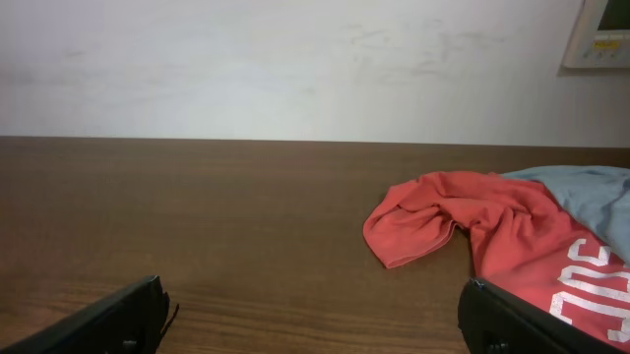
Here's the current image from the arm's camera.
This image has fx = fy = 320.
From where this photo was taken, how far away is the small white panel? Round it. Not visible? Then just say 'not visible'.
Roughly 48 cm from the viewpoint.
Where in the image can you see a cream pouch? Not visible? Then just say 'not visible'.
not visible
